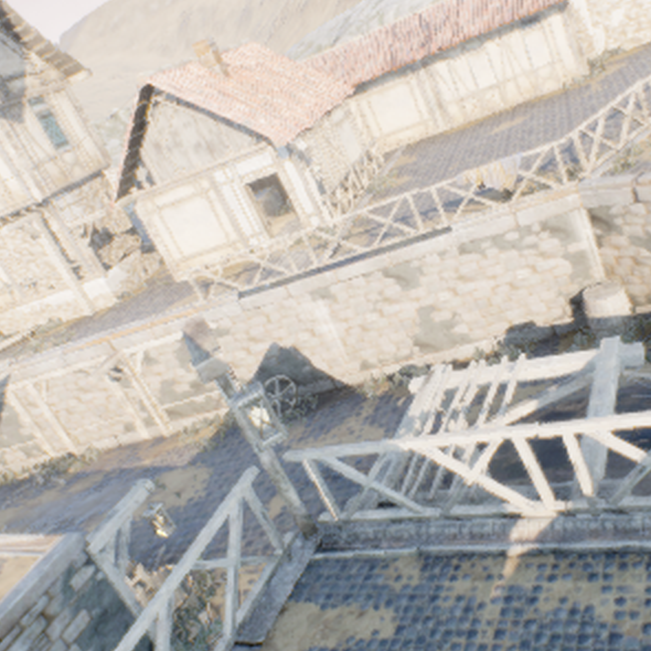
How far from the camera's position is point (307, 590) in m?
7.79

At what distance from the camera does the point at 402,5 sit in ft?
131

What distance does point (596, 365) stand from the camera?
9293 millimetres

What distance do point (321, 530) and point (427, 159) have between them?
18220 millimetres

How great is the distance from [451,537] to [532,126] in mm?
17957

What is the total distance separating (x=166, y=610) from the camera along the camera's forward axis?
6.85 m

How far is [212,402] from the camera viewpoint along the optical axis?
2084cm

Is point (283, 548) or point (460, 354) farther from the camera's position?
point (460, 354)

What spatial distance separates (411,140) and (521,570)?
23879 millimetres

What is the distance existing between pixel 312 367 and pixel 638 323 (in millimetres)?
8473

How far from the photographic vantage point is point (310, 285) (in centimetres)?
1794

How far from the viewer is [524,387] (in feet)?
50.4

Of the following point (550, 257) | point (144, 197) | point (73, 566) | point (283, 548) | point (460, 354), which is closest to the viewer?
point (283, 548)

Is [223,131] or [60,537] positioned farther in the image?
[223,131]

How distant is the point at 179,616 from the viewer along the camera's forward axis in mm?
13586

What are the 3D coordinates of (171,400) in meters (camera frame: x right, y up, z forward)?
(-4.34, -2.13, 21.23)

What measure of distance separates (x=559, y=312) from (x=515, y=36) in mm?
13747

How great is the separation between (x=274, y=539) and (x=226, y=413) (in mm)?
12530

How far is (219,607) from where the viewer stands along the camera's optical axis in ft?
44.7

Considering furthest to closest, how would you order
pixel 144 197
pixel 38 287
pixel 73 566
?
pixel 38 287 > pixel 144 197 > pixel 73 566

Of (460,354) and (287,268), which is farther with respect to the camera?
(287,268)

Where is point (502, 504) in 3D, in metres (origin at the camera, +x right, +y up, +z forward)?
(1.85, -1.83, 7.20)

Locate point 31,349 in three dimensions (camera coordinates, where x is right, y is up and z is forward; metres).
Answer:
(-8.95, -0.69, 23.20)
